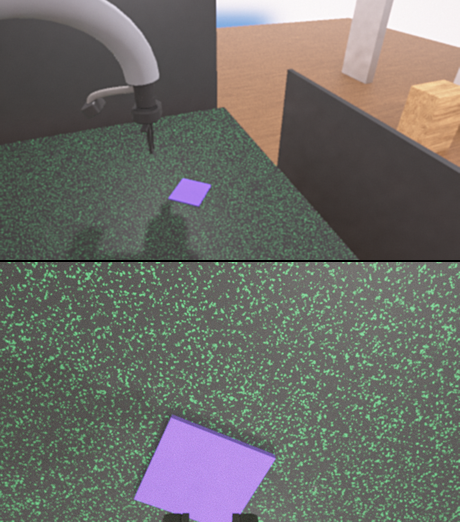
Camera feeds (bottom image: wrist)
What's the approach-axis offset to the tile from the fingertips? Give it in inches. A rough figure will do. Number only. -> 4
